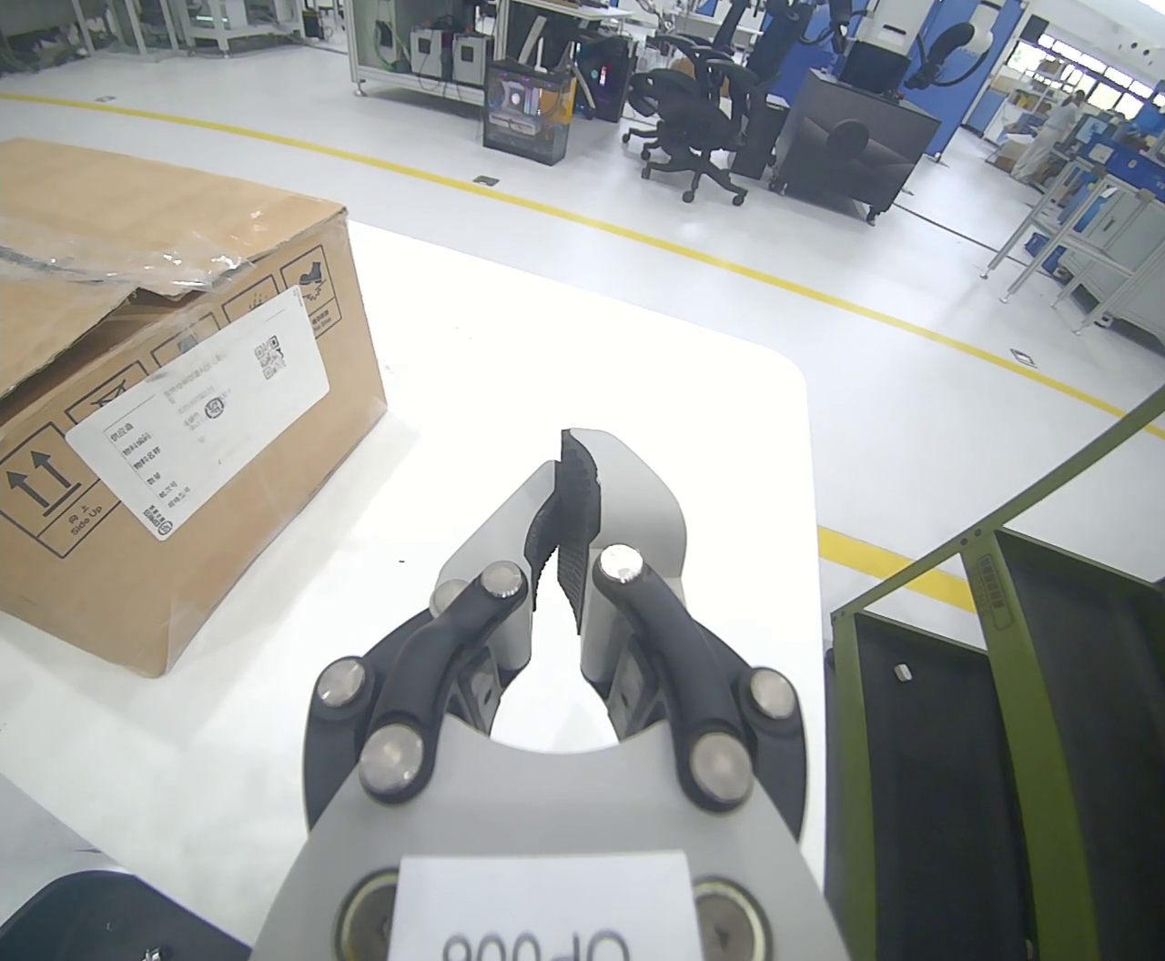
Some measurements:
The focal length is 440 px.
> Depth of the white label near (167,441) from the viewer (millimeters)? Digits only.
189
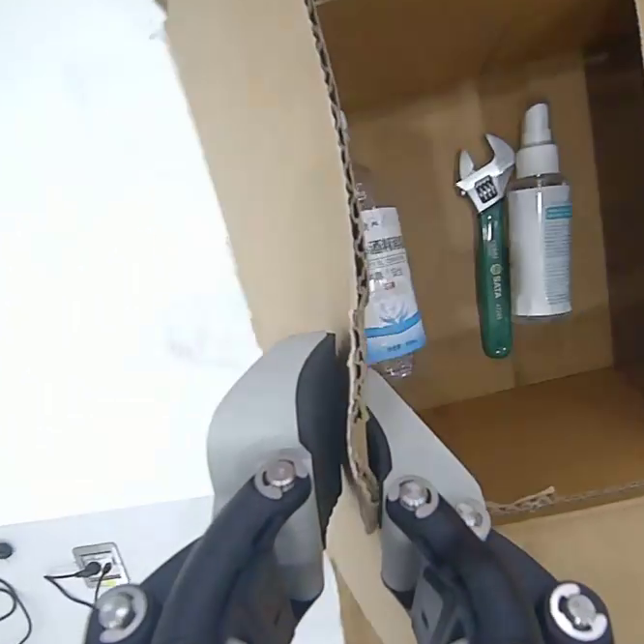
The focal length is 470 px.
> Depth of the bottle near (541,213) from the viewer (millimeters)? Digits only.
290
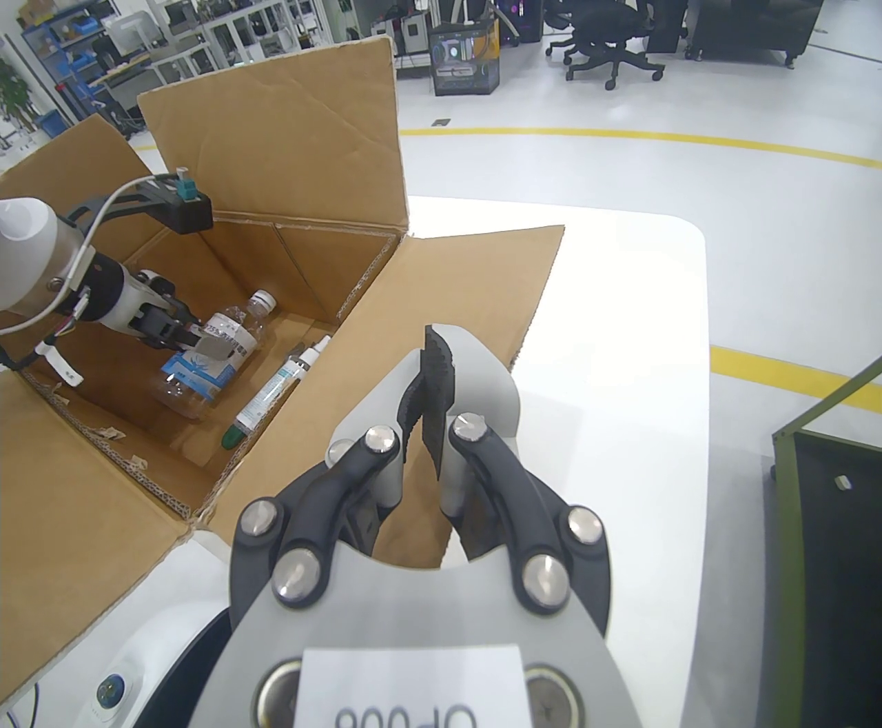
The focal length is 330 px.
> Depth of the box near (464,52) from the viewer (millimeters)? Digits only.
2319
